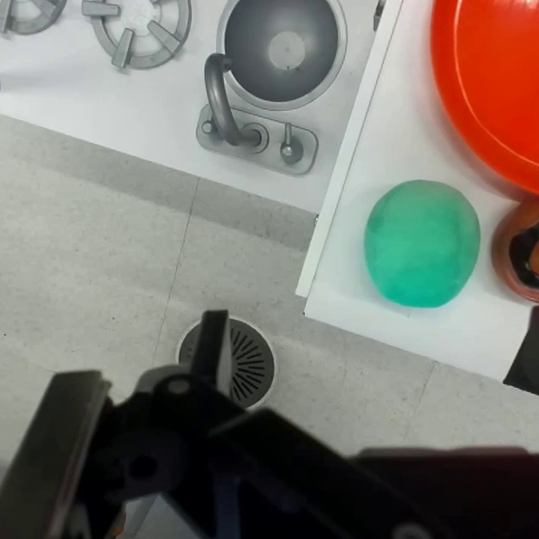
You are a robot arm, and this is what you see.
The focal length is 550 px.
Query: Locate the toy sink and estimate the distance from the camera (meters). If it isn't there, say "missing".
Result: (283, 53), 0.714 m
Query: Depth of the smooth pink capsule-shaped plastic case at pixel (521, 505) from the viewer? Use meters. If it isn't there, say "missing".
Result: missing
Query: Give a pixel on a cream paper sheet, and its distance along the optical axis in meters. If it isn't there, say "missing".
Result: missing
